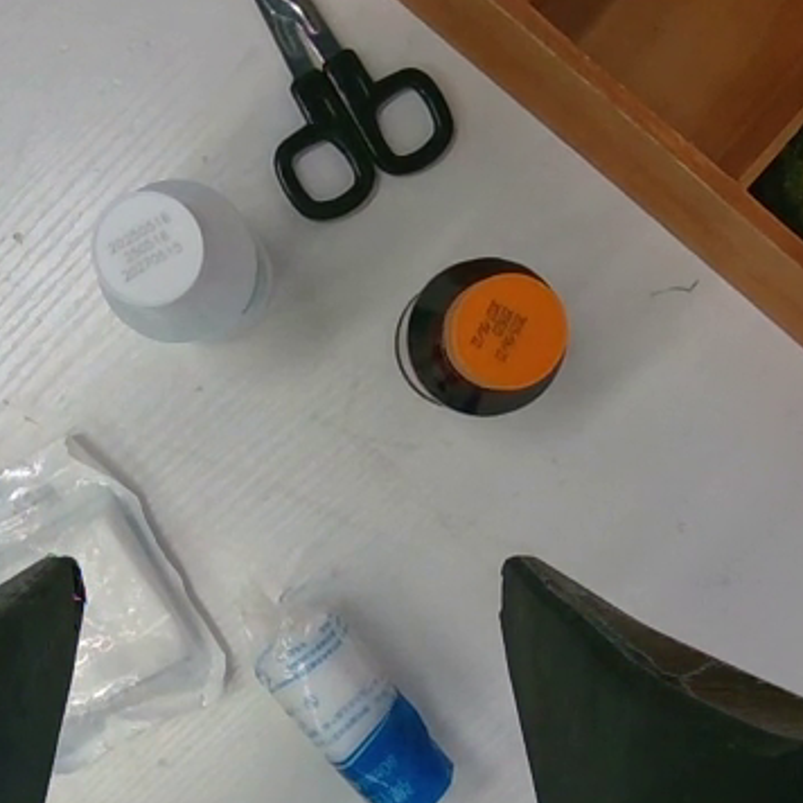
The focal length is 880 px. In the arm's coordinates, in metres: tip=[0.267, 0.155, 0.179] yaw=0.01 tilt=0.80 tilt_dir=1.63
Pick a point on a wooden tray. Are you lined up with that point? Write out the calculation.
Wooden tray: at (677, 53)
Going straight down, the gripper lands at: (316, 478)
Error right in the image ≈ 0.122 m
Error up in the image ≈ 0.146 m
Image right, in the arm's axes = (cos(yaw), sin(yaw)) = (cos(0.01), sin(0.01)) = (1.000, 0.010)
Image up, in the arm's axes = (-sin(yaw), cos(yaw)) = (-0.010, 1.000)
Move = error right * image right + error up * image up = 0.122 * (1.000, 0.010) + 0.146 * (-0.010, 1.000) = (0.121, 0.147) m
New position = tip + move = (0.267, 0.155) + (0.121, 0.147) = (0.388, 0.302) m
Length of the move = sqrt(0.121^2 + 0.147^2) = 0.190 m
Lined up (within 0.02 m)? 0.190 >= 0.02, so no
